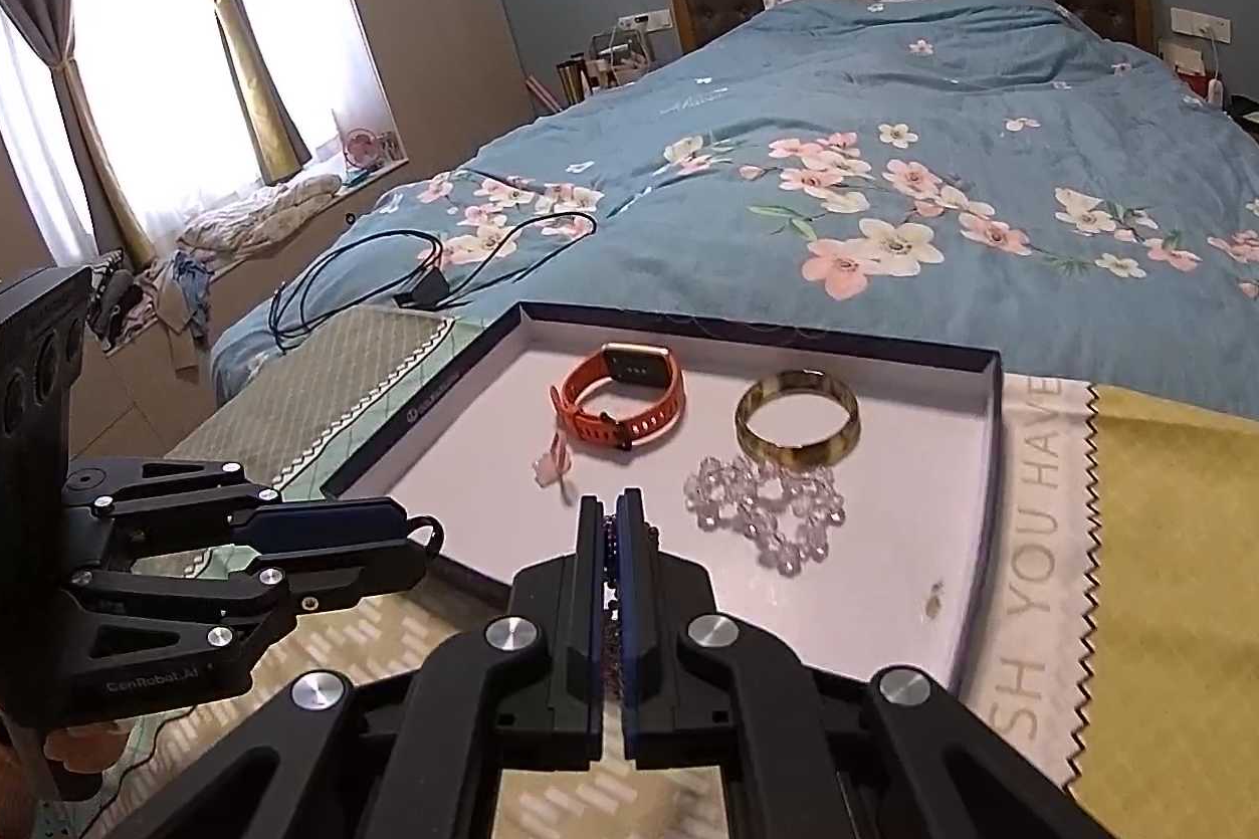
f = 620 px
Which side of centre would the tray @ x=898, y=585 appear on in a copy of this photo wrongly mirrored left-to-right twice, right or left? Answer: right
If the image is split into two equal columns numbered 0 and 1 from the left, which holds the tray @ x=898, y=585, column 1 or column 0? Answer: column 1
